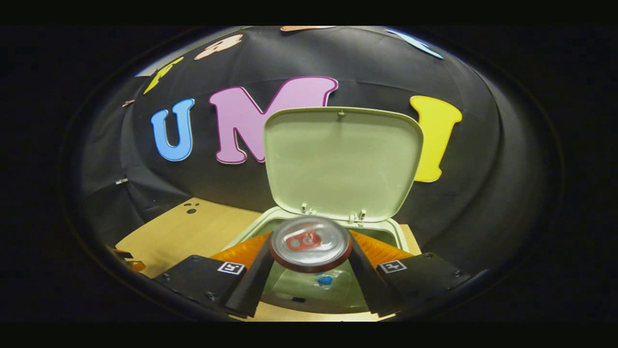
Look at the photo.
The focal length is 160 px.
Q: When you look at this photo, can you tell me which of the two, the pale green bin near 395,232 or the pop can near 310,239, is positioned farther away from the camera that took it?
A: the pale green bin
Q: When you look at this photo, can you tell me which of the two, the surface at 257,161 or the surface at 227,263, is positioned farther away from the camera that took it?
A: the surface at 257,161
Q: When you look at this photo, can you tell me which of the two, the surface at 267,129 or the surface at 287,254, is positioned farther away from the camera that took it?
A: the surface at 267,129
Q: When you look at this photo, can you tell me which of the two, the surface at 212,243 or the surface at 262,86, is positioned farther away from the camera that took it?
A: the surface at 212,243
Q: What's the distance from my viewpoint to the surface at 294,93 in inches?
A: 12.0 in
